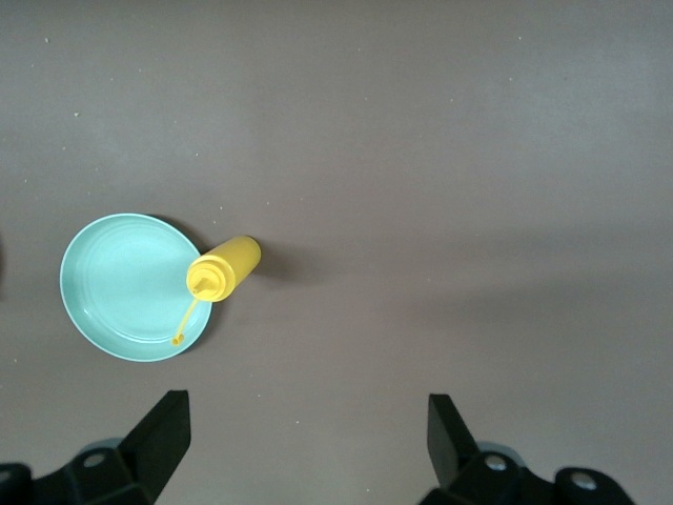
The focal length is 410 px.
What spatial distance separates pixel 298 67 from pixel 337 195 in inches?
6.24

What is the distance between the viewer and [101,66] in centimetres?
49.0

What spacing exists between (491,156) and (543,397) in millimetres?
341

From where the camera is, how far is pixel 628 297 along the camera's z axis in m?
0.53

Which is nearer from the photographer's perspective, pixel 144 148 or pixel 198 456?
pixel 144 148

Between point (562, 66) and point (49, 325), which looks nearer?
point (562, 66)

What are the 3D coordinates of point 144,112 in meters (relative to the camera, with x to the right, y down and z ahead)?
(-0.241, -0.176, 0.499)

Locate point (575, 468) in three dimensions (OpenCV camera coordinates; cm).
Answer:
(5.9, 5.4, 10.1)

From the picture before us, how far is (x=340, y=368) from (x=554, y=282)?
30.8 cm

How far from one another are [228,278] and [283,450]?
32.9cm

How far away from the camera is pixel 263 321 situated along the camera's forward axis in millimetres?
551

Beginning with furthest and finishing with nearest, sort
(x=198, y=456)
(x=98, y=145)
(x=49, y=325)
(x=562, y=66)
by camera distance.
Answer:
1. (x=198, y=456)
2. (x=49, y=325)
3. (x=98, y=145)
4. (x=562, y=66)

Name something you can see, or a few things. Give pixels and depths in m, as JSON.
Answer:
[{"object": "table", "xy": [305, 421], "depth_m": 0.581}]

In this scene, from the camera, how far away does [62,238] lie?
535 millimetres

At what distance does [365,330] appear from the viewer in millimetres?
549

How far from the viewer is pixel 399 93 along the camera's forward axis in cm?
48.8

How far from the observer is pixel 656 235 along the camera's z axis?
1.692ft

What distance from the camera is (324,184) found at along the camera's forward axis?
51.1 centimetres
